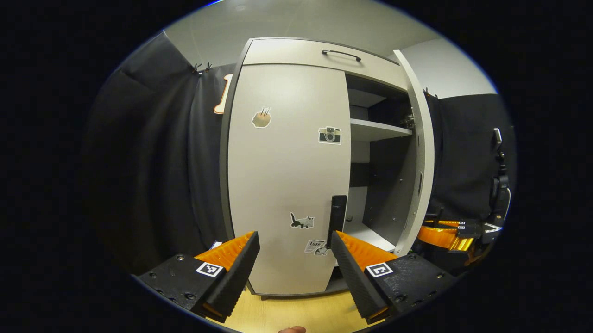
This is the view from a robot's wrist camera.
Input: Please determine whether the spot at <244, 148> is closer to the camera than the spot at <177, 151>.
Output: yes
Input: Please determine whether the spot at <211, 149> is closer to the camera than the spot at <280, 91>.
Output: no
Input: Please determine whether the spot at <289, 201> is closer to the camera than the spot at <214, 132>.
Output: yes
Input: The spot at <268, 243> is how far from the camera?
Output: about 28.8 cm
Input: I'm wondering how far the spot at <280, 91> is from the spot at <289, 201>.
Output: about 25.5 cm
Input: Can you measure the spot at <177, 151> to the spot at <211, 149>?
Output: about 17.7 cm
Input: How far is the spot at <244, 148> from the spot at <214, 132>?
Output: about 48.7 cm
